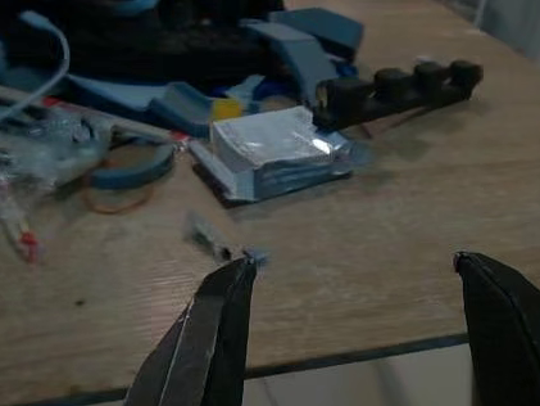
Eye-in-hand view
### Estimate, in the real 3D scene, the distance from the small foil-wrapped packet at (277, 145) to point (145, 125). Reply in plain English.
distance from the small foil-wrapped packet at (277, 145) to point (145, 125) is roughly 92 mm

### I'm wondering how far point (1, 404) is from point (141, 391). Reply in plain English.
As the crow flies, point (141, 391) to point (1, 404) is 169 mm.

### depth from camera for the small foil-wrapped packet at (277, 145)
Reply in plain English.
The distance between the lens and the small foil-wrapped packet at (277, 145) is 324 mm.

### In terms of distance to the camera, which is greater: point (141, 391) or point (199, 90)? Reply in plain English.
In this photo, of point (141, 391) and point (199, 90), the more distant one is point (199, 90).

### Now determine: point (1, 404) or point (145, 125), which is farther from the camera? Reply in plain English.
When point (1, 404) and point (145, 125) are compared by camera distance, the farther is point (145, 125).

